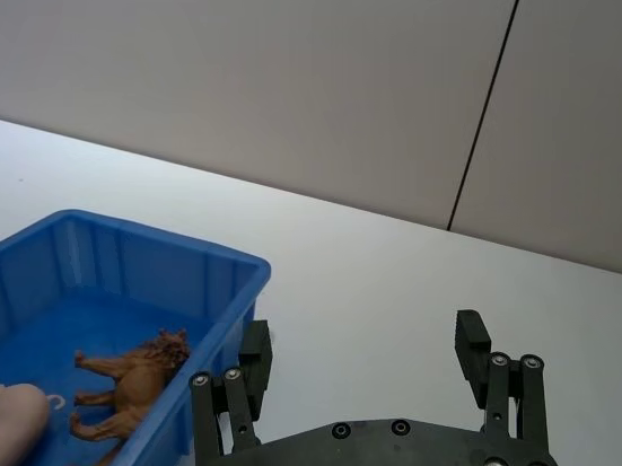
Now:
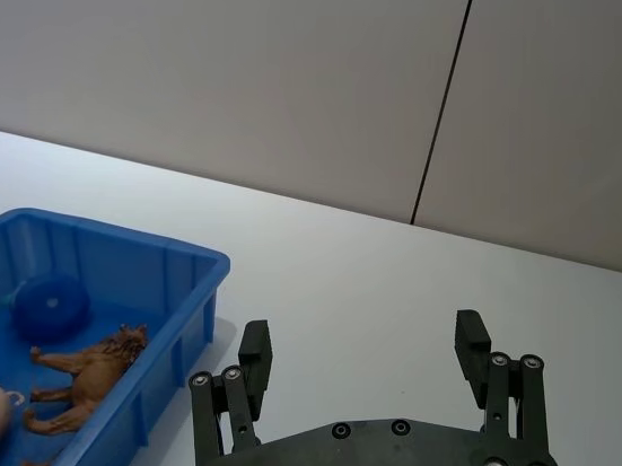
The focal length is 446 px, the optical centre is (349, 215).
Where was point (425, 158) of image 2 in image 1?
[464, 163]
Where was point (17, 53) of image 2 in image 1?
[62, 57]
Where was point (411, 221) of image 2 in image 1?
[448, 227]
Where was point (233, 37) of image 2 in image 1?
[271, 40]
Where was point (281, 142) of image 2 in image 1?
[317, 146]
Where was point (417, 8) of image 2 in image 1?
[460, 9]
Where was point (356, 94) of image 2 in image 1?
[394, 97]
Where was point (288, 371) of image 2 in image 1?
[327, 382]
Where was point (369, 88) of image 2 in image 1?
[409, 91]
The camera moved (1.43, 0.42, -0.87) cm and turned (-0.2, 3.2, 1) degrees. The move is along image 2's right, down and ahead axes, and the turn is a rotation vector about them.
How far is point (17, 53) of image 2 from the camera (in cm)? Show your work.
In image 1: (62, 57)
Lens distortion: small
Without the rotation = (62, 57) rotated by (0.2, -3.2, -1) degrees = (22, 54)
Parallax in x = 22 - 17 = 5 px, too small to triangulate
Depth by eye ≈ 58.4 cm
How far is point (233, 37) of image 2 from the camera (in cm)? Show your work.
In image 1: (271, 40)
Lens distortion: small
Without the rotation = (271, 40) rotated by (0.2, -3.2, -1) degrees = (242, 38)
Parallax in x = 242 - 233 = 9 px, too small to triangulate
Depth by eye ≈ 53.3 cm
